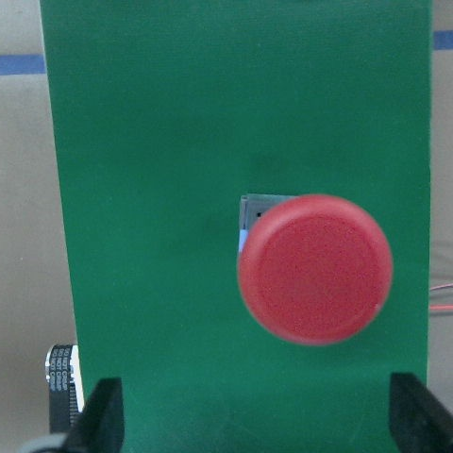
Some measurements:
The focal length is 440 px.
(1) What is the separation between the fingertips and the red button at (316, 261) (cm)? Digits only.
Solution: 5.3
